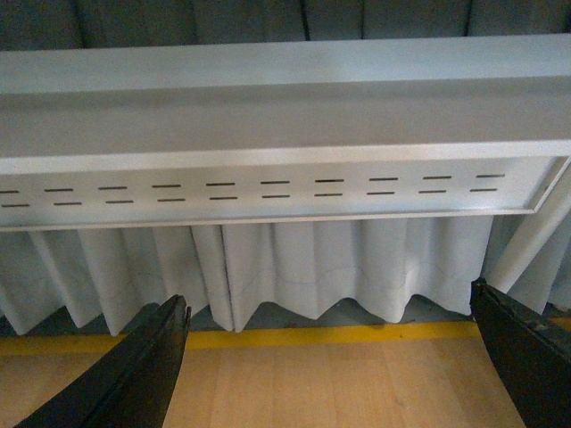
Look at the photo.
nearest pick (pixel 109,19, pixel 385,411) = Pixel 109,19.
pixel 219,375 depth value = 716 mm.
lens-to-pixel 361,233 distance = 719 mm.
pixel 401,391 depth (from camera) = 671 mm.
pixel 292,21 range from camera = 524 mm.
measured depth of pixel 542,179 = 519 mm.
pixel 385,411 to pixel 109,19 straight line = 808 mm.
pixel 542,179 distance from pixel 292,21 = 437 mm.
